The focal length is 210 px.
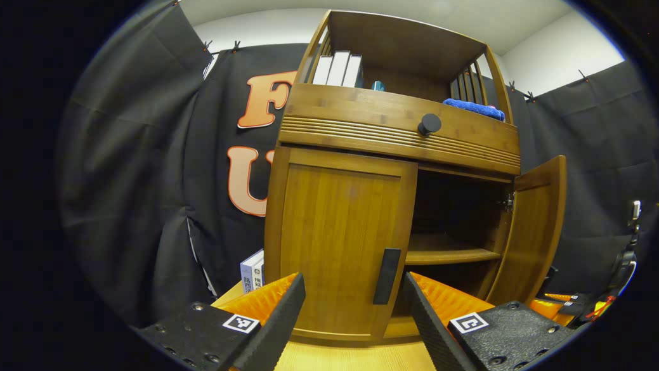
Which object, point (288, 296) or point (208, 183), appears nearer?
point (288, 296)

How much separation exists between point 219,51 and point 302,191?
1.213 m

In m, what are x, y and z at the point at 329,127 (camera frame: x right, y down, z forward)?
(-0.002, -0.125, 0.373)

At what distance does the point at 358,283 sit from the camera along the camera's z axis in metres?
0.368

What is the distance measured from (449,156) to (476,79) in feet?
1.764

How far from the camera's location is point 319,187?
0.376 m

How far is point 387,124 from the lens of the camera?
0.366 meters

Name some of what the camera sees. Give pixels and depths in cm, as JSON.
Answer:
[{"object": "blue cloth", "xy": [475, 109], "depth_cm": 37.3}, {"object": "dark vertical handle", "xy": [387, 276], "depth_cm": 33.1}, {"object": "round knob", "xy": [429, 123], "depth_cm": 32.3}, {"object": "inner shelf", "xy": [450, 257], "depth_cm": 38.4}, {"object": "wooden shoe cabinet", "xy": [396, 130], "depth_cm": 36.4}]

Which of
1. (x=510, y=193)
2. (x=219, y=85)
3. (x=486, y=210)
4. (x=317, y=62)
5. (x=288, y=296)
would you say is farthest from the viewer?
(x=219, y=85)

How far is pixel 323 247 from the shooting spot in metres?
0.375

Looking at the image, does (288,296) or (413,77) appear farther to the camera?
(413,77)

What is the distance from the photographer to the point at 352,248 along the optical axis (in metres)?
0.371

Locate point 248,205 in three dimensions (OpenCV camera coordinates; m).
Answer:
(-0.348, 0.097, 0.823)

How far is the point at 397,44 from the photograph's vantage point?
0.567 m

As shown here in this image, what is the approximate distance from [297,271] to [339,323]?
188 millimetres

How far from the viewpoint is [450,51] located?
0.515 meters

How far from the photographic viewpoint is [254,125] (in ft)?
2.606

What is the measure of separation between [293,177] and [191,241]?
2.737 feet
